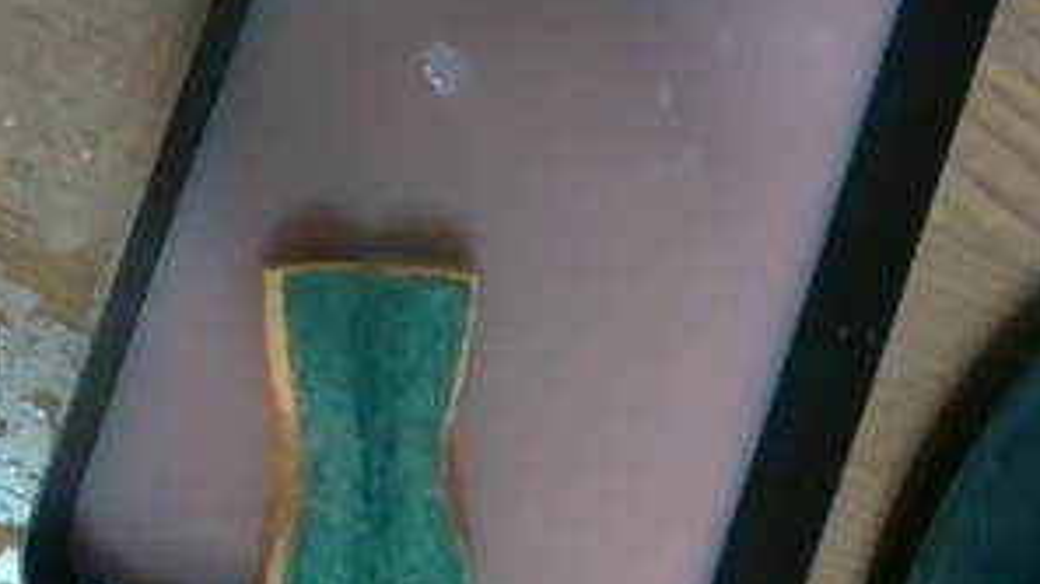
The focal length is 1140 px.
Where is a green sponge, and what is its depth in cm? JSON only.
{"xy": [362, 316], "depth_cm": 27.9}
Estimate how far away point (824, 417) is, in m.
0.314
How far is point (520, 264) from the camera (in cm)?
31.0
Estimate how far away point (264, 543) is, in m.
0.301
